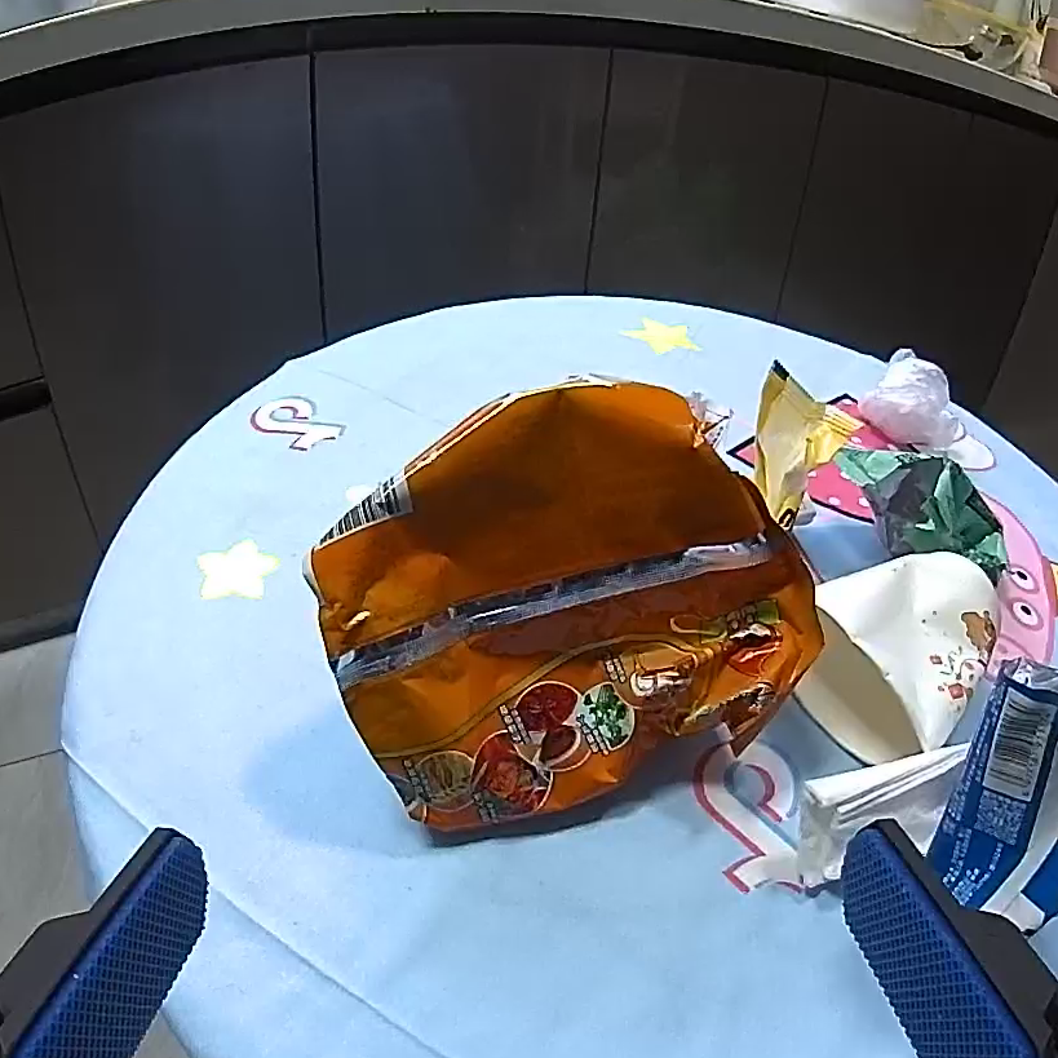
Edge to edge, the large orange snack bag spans one hundred forty-seven millimetres.
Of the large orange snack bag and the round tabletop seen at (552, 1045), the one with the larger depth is the large orange snack bag.
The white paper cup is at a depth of two hundred seventy-four millimetres.
